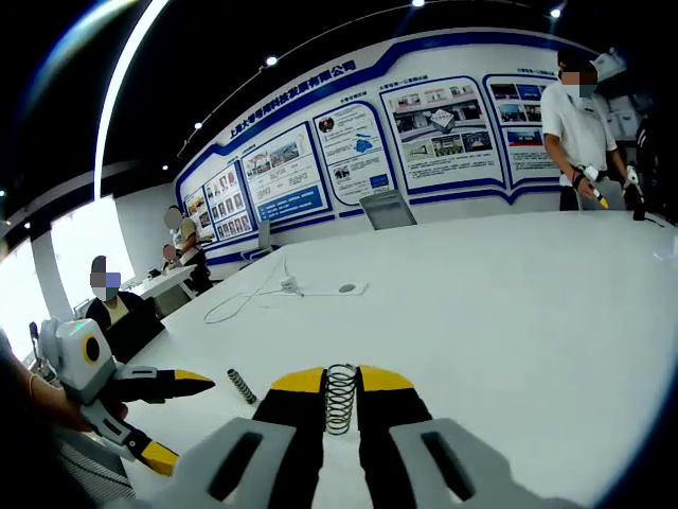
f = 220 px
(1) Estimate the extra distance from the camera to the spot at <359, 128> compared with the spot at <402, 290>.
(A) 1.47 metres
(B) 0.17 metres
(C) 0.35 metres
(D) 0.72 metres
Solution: (A) 1.47 metres
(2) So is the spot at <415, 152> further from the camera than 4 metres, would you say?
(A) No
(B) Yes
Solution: (A) No
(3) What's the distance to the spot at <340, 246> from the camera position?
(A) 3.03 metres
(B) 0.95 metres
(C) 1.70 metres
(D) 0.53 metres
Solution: (B) 0.95 metres
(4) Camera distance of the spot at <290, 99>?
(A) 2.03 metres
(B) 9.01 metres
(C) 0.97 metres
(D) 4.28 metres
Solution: (A) 2.03 metres
